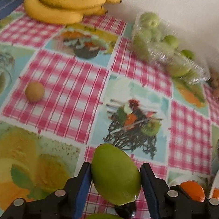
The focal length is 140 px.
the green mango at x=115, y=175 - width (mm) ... 37
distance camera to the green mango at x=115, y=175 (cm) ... 10.3
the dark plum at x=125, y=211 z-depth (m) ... 0.144
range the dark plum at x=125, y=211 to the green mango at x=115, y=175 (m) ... 0.073
